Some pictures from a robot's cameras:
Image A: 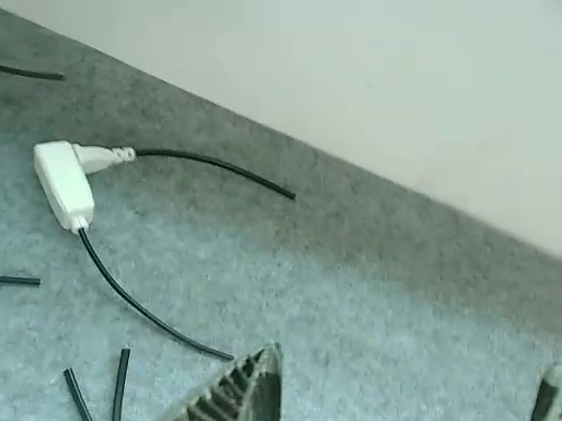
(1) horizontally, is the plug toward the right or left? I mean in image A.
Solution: left
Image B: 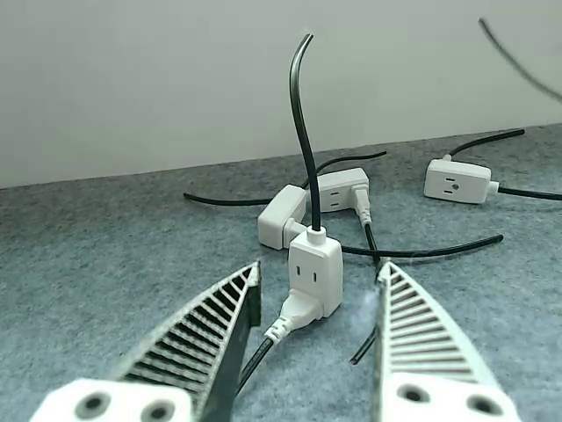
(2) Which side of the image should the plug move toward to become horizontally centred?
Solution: left
